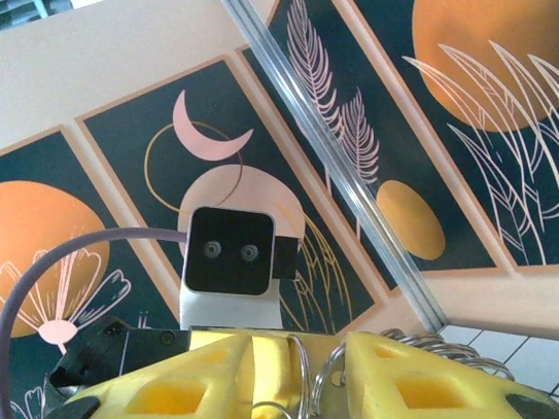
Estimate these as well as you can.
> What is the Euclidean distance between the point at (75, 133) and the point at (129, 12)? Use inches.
About 10.6 in.
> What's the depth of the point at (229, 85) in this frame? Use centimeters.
About 84.7 cm.
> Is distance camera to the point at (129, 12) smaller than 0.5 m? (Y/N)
N.
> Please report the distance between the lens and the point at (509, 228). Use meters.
About 0.588 m.
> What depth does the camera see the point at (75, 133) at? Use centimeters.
About 75.0 cm.
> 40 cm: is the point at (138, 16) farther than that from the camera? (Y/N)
Y.
